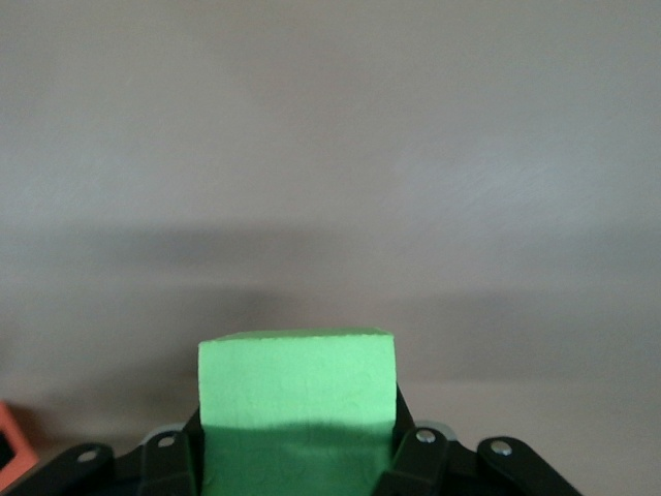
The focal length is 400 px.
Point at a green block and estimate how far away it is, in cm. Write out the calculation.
Pixel: (296, 403)
Edge pixels: (200, 412), (395, 412)
Size in pixels = 395 - 200 = 195 px
Actual size ≈ 5.7 cm
Distance = focal length * actual size / size in pixels = 400 * 5.7 / 195 = 11.7 cm
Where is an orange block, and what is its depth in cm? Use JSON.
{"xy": [24, 460], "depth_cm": 31.1}
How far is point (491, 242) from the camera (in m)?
0.291
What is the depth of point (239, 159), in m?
0.294
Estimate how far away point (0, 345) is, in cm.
31.4
